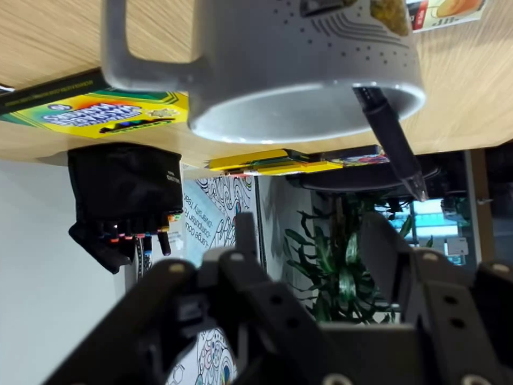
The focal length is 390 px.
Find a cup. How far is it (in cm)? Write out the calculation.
Location: (265, 59)
Endpoints: (102, 72), (420, 72)
Apparent size = 420 - 102 = 318 px
True size ~ 10.9 cm
Depth = focal length * true size / apparent size = 390 * 10.9 / 318 = 13.4 cm
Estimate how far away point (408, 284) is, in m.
0.13
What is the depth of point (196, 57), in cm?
14.5
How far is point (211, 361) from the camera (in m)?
1.44
